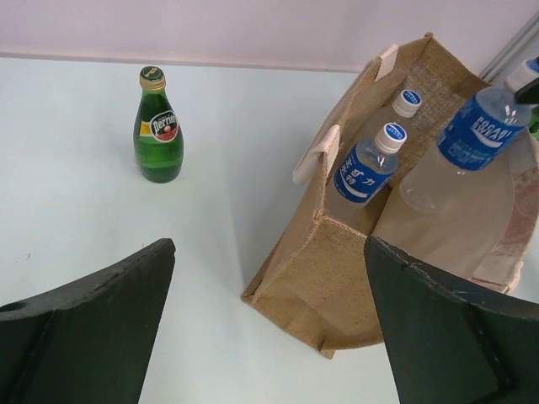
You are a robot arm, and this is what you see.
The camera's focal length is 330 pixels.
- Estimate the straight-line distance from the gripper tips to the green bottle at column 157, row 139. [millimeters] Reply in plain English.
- Right now, the green bottle at column 157, row 139 is 332mm from the gripper tips.
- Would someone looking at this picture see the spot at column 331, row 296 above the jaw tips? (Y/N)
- N.
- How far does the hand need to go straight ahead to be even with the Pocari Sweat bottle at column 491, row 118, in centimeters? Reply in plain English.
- The forward offset of the Pocari Sweat bottle at column 491, row 118 from the gripper's fingertips along the gripper's axis is 19.1cm.
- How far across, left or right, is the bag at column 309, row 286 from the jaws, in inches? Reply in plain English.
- The side offset from the fingertips to the bag at column 309, row 286 works out to 1.5in right.
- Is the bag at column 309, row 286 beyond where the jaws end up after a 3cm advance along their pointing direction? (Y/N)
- Y.
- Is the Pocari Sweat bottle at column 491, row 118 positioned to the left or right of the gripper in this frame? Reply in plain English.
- From the hand's current position, the Pocari Sweat bottle at column 491, row 118 is to the right.
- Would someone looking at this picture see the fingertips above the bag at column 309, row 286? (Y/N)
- Y.
